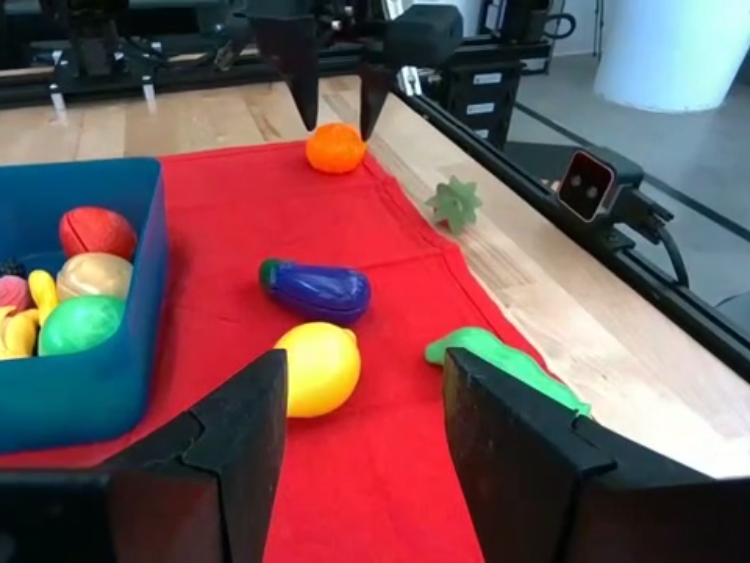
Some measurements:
[request] Pulled directly away from the camera, would the orange fruit located at (336, 147) lead the way ahead of the toy?
[reply] Yes
[request] Trimming the picture strip by strip from its bottom, does the toy survive longer than the orange fruit located at (336, 147)?
[reply] No
[request] Does the orange fruit located at (336, 147) miss out on being the less distant of it and the toy from the lens?
[reply] Yes
